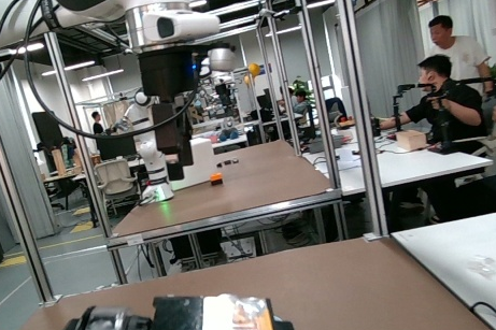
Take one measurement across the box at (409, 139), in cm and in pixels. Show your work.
True size ≈ 18.6 cm
Edges: (397, 142), (425, 137)
Size in the image = sqrt((425 - 397)^2 + (142 - 137)^2) = 28 px
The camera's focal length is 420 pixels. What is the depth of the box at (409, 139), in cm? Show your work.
Distance = focal length * true size / size in the image = 420 * 18.6 / 28 = 279.0 cm
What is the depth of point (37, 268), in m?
1.47
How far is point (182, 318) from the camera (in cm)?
13.7
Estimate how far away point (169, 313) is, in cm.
14.0
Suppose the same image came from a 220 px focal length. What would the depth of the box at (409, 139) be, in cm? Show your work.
Distance = focal length * true size / size in the image = 220 * 18.6 / 28 = 146.1 cm
